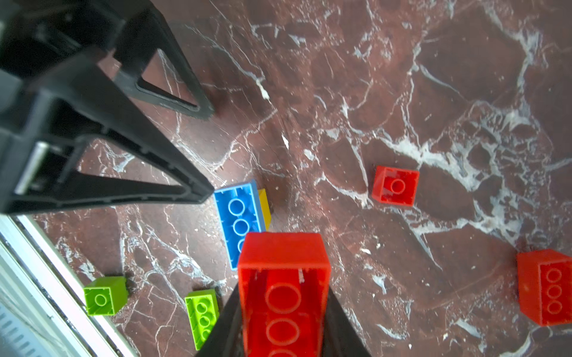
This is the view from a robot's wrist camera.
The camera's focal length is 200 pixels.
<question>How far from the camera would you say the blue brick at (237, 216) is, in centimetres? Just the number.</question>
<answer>16.5</answer>
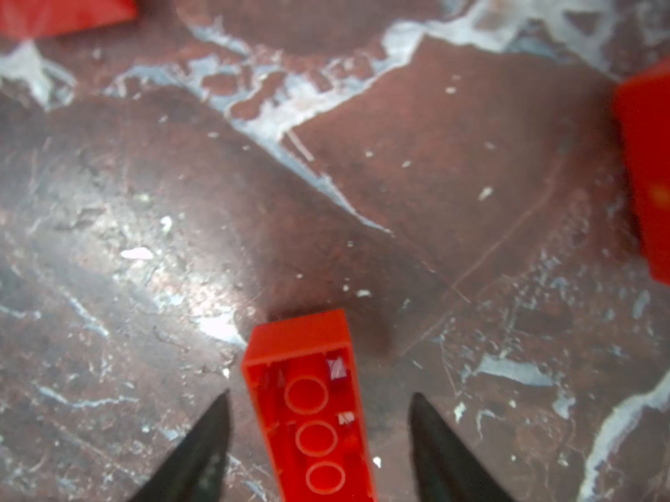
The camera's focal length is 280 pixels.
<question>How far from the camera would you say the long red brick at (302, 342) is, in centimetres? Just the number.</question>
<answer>8.2</answer>
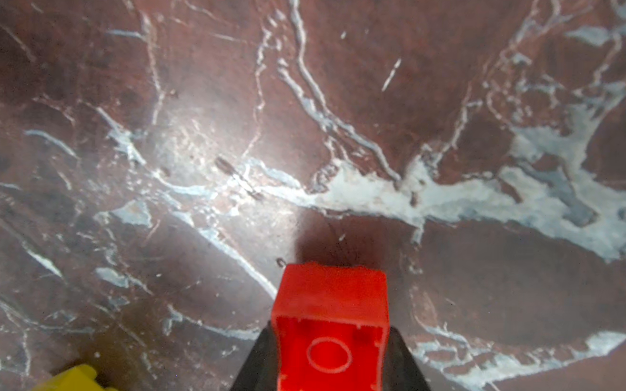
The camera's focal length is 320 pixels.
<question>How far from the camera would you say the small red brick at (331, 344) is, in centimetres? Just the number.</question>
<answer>9.7</answer>
